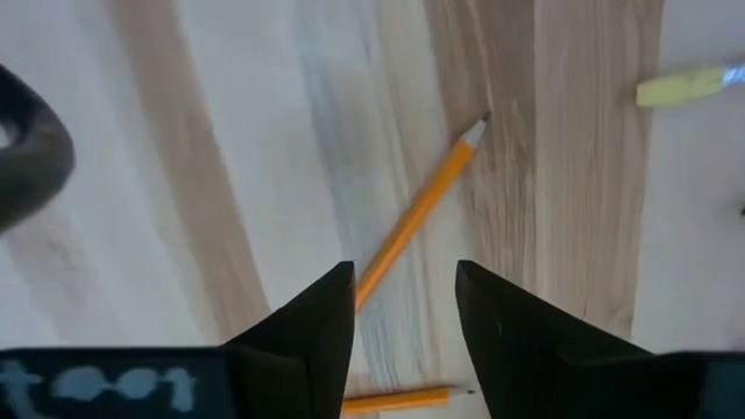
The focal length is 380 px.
1. Please say distance from gripper finger tip until the orange pencil near column 440, row 180. Answer in centimetres. Roughly is fine.
Approximately 6 cm.
